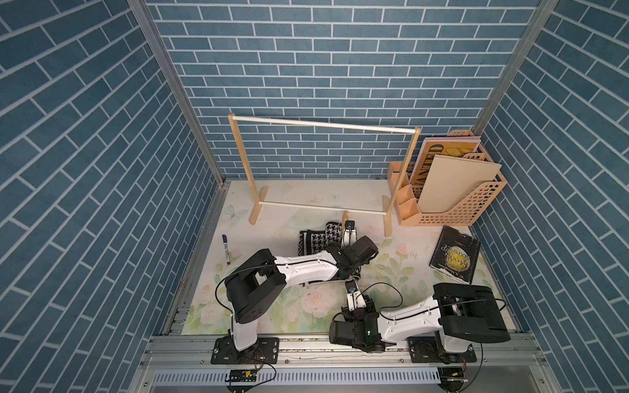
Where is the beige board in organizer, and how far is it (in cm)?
(451, 177), 92.8 cm
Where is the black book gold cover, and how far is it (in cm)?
(455, 253), 95.7 cm
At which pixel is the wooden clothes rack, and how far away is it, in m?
(260, 197), 1.120 m
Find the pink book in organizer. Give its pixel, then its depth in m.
(431, 147), 0.969 m
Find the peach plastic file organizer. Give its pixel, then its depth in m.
(452, 185), 0.954 m
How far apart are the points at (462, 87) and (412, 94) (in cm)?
18.2
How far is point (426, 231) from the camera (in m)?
1.043
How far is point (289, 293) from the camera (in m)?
0.869
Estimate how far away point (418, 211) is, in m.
0.996
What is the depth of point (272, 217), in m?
1.085
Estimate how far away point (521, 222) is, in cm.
82.6
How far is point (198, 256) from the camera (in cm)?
99.4
